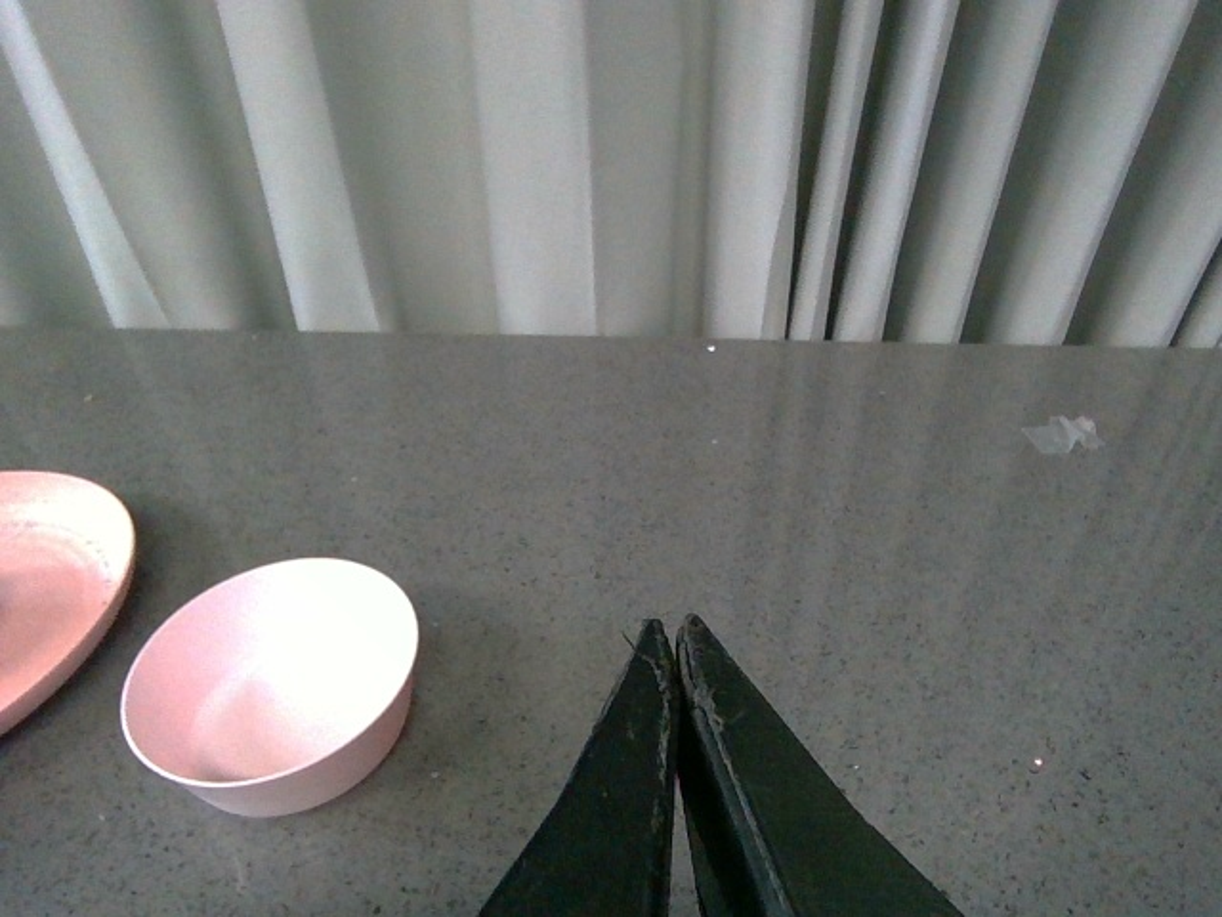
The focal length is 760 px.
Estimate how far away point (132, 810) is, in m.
0.31
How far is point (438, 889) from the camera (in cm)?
28.0
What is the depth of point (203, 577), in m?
0.42
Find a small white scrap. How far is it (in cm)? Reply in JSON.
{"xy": [1062, 434], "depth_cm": 54.1}
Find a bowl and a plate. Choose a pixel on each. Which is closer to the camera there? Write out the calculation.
Bowl: pixel (264, 702), depth: about 34.9 cm
Plate: pixel (65, 530), depth: about 43.7 cm
Compare the depths: 34.9 < 43.7
Closer: bowl
